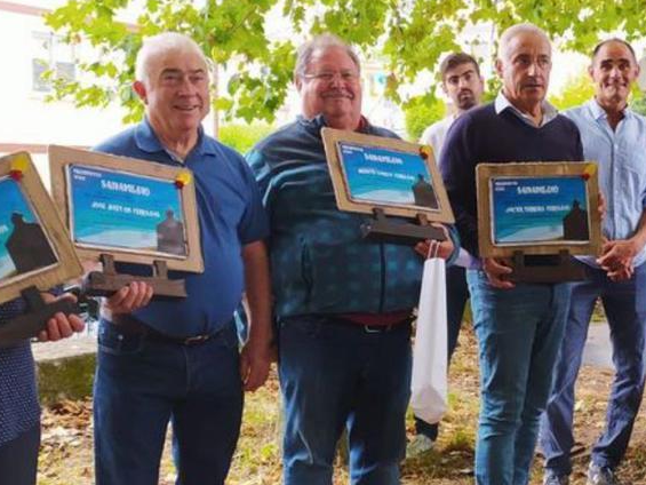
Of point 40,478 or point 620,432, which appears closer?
point 620,432

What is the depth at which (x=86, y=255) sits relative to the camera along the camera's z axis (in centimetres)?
258

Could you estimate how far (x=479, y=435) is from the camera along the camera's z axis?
3517 mm

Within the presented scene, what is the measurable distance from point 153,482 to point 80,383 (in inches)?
149

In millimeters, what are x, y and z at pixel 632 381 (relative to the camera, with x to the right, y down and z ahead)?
(1474, 666, 4239)

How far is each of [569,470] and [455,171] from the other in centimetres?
168

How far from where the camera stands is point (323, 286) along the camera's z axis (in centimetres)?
309

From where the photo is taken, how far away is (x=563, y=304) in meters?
3.47

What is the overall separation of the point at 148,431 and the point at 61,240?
765 mm

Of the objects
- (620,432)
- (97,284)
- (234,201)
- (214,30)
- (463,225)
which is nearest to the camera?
(97,284)

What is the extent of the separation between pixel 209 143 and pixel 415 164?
2.32ft

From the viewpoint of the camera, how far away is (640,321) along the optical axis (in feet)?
13.7

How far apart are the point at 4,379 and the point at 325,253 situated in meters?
1.11

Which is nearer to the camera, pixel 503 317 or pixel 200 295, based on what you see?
pixel 200 295

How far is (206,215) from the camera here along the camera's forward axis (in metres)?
2.91

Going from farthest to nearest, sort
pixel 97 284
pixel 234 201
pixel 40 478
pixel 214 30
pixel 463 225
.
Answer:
pixel 214 30
pixel 40 478
pixel 463 225
pixel 234 201
pixel 97 284

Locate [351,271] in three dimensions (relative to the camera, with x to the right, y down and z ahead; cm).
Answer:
(10, 10, 309)

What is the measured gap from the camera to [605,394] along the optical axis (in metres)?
6.54

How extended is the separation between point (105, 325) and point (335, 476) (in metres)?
2.38

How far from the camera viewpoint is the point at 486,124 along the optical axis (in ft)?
11.6

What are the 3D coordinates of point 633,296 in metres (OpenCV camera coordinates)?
(1.44, 0.25, 4.11)

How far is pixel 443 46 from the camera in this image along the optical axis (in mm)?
8644

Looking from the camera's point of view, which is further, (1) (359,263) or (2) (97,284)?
(1) (359,263)
